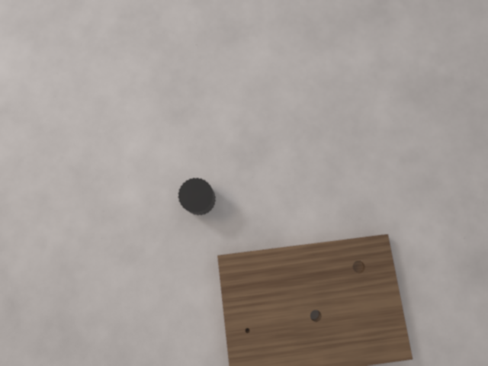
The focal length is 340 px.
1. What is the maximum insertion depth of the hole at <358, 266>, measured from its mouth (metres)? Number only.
0.005
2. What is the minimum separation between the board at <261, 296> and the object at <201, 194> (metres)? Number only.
0.044
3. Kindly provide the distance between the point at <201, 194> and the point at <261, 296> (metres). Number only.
0.113
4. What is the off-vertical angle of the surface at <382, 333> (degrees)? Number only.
90
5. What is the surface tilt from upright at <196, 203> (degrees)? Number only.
90
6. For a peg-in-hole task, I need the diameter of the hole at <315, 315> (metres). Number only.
0.011
